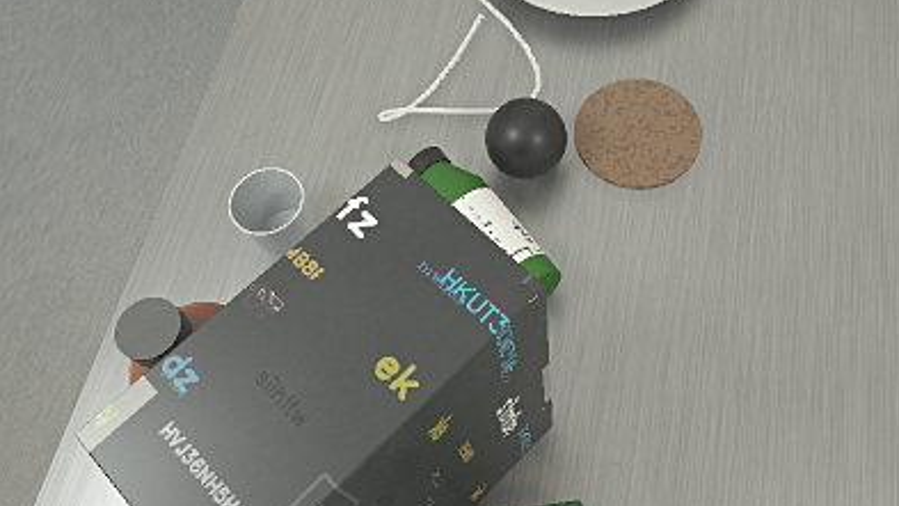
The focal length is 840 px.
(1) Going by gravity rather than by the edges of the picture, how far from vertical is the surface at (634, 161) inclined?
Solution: 90 deg
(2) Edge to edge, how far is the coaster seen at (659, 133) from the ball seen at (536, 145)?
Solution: 0.015 meters
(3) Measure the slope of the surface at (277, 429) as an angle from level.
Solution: 0 deg
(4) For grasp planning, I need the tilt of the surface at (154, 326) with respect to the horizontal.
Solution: 0 deg
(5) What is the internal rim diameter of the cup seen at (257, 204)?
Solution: 0.046 meters
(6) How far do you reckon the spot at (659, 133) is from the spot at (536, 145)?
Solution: 0.105 meters
